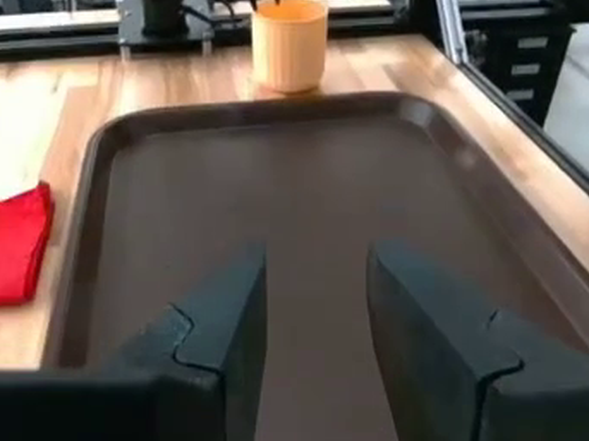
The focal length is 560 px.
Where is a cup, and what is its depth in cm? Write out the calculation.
Position in the image: (291, 19)
Opposite edges: (253, 43), (325, 43)
Size in pixels = 325 - 253 = 72 px
Real size ≈ 8.0 cm
Distance from the camera = focal length · real size / size in pixels = 560 · 8.0 / 72 = 62.2 cm
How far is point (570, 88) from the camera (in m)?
2.433
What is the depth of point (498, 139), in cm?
56.0
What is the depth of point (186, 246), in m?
0.430
